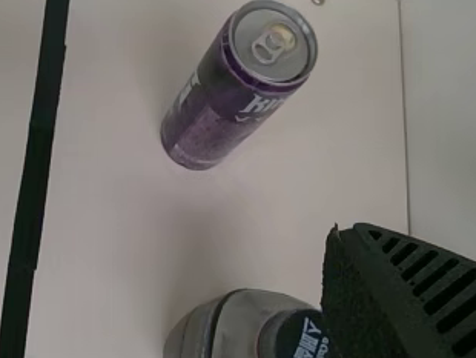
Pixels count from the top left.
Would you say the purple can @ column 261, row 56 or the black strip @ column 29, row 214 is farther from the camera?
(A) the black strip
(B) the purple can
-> (A) the black strip
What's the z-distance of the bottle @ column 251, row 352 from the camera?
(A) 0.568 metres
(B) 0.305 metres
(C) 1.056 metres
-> (B) 0.305 metres
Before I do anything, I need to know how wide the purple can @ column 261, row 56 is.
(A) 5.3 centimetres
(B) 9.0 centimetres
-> (A) 5.3 centimetres
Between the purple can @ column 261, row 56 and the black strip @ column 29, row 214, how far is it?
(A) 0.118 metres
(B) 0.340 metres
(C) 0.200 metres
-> (C) 0.200 metres
